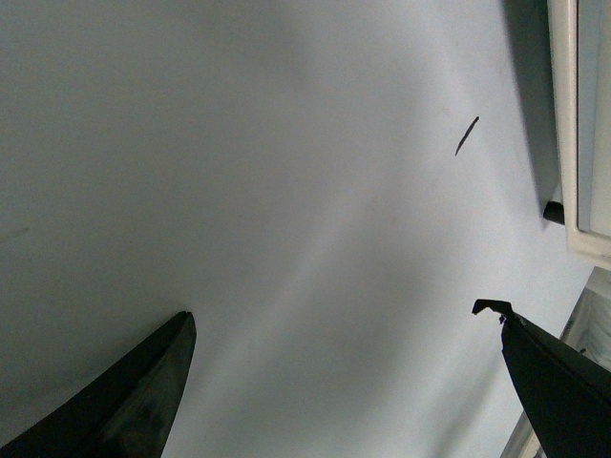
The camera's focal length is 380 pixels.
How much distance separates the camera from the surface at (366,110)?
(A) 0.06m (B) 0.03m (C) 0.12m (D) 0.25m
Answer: C
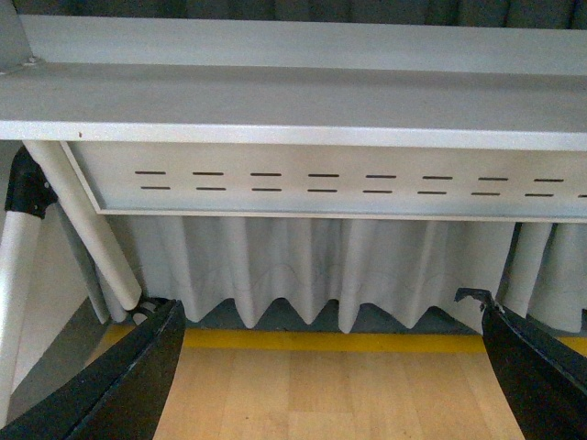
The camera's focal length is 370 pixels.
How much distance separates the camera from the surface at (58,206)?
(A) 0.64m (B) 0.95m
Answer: A
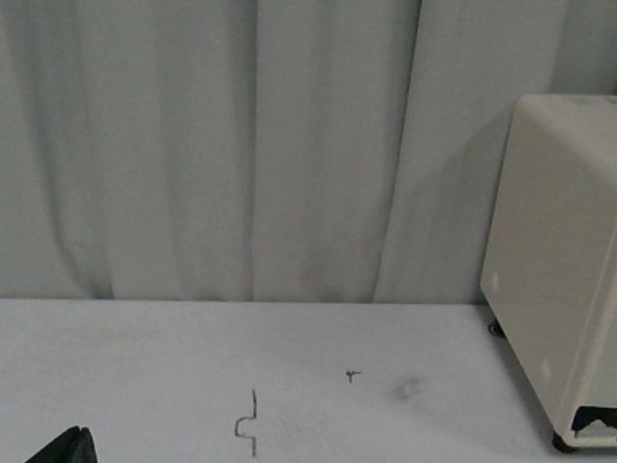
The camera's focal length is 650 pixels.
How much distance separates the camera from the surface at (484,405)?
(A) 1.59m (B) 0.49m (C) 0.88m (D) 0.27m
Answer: B
